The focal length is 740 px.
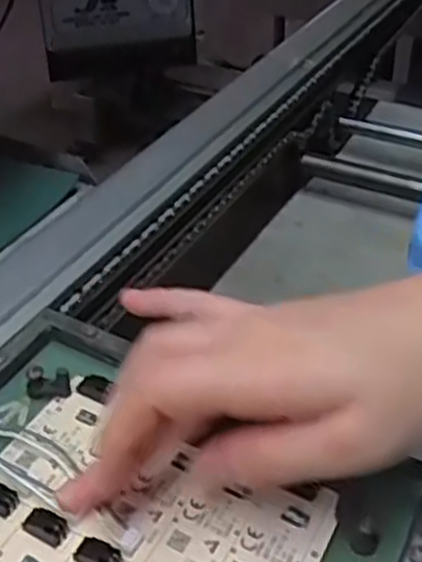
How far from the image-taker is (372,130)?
2.209ft

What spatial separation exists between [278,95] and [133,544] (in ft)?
1.22

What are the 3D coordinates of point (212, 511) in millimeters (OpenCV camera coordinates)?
(0, 87, 293)

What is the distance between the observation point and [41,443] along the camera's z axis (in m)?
0.31

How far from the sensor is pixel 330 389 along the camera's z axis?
0.821 feet

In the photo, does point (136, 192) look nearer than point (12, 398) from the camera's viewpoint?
No

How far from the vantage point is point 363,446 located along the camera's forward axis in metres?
0.25

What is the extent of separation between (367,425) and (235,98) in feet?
1.03

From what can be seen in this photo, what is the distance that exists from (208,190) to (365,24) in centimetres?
25.9

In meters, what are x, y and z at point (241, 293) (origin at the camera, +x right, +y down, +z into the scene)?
(0.022, 0.008, 0.542)

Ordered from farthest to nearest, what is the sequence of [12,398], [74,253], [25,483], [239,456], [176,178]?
[176,178] > [74,253] > [12,398] > [25,483] > [239,456]

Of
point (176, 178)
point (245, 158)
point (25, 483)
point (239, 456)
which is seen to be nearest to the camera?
point (239, 456)

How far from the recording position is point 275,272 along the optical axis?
0.56 metres

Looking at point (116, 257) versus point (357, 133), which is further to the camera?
point (357, 133)

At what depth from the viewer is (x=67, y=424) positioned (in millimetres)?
323

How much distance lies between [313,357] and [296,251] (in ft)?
1.10

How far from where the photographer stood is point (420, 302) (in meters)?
0.28

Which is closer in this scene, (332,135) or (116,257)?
(116,257)

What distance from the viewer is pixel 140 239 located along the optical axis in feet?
1.43

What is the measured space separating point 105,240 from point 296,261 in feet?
0.64

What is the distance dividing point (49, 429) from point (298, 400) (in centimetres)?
12.4

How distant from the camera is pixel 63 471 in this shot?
0.998 ft

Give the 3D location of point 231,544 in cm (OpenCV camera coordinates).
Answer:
(0.7, 9.6, 28.3)
